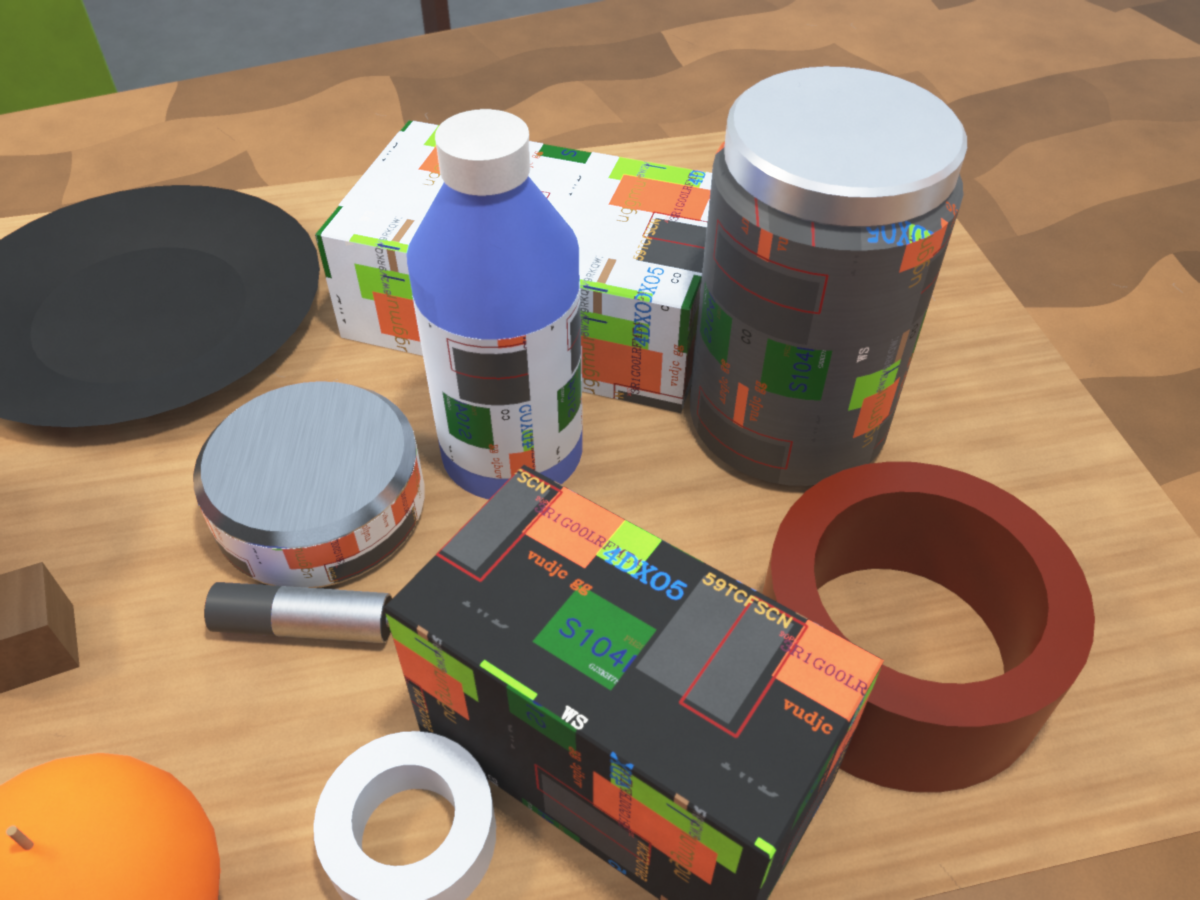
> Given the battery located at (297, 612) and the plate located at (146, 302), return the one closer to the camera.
the battery
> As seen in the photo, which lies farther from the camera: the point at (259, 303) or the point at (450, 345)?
the point at (259, 303)
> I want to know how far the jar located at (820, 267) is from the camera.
335 millimetres
